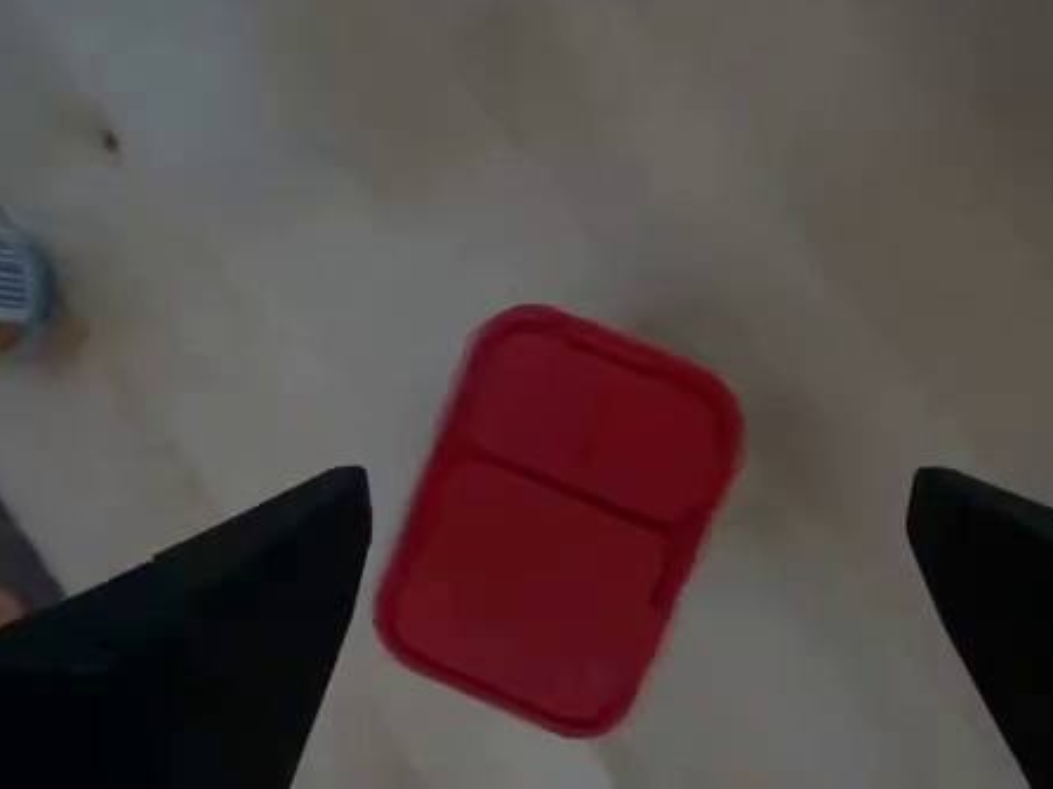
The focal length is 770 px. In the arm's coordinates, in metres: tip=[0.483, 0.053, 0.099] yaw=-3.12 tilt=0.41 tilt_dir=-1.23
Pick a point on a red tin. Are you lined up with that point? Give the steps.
Red tin: at (564, 519)
Going straight down, the gripper lands at: (643, 485)
Error right in the image: about -0.012 m
Error up in the image: about -0.006 m
Image right, in the arm's axes = (cos(yaw), sin(yaw)) = (cos(-3.12), sin(-3.12)) = (-1.000, -0.022)
Image up, in the arm's axes = (-sin(yaw), cos(yaw)) = (0.022, -1.000)
Move = error right * image right + error up * image up = -0.012 * (-1.000, -0.022) + (-0.006) * (0.022, -1.000) = (0.012, 0.006) m
Goal = tip + move = (0.483, 0.053) + (0.012, 0.006) = (0.495, 0.059) m
Distance to move = sqrt(0.012^2 + 0.006^2) = 0.013 m
Lined up (within 0.02 m)? 0.013 < 0.02, so yes
